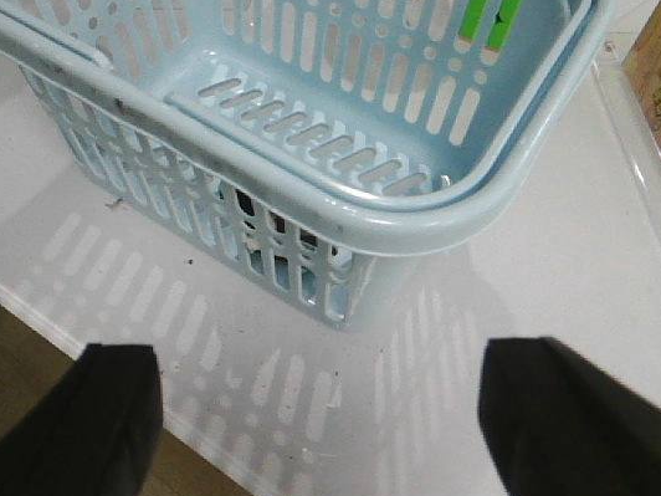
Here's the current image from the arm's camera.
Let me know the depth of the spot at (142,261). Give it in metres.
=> 0.42
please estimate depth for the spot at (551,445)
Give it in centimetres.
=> 9
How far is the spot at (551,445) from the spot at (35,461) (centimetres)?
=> 7
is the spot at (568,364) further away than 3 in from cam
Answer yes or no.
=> yes
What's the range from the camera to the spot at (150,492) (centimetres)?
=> 112
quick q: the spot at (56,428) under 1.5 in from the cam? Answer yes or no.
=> no
